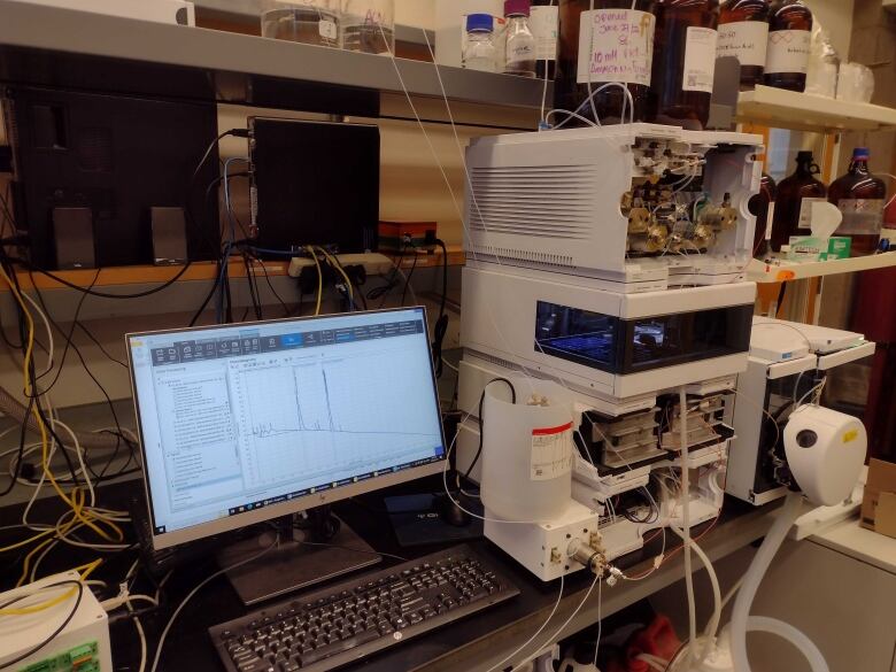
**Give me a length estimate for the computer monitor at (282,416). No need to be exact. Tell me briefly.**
At its longest, the computer monitor at (282,416) measures roughly 0.4 metres.

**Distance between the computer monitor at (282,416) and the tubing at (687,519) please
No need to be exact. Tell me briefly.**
Straight-line distance, the computer monitor at (282,416) to the tubing at (687,519): 0.7 metres.

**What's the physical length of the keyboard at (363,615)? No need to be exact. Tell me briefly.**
The physical length of the keyboard at (363,615) comes to roughly 0.4 metres.

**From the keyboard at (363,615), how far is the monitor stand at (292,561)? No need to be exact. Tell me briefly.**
The keyboard at (363,615) and the monitor stand at (292,561) are 0.2 metres apart.

